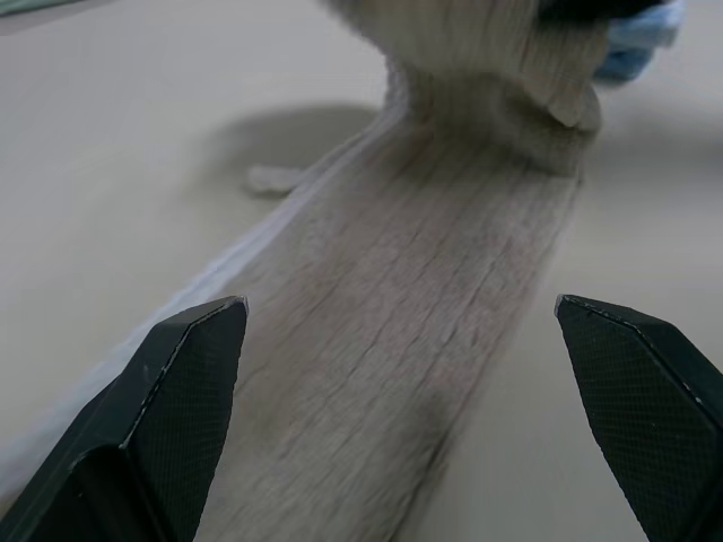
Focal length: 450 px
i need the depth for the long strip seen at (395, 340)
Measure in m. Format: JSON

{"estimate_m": 0.144}

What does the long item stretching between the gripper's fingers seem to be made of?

It seems to be made of soft, ribbed fabric.

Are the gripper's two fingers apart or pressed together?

They are apart, with a wide gap between them.

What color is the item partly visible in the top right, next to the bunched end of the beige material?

light blue

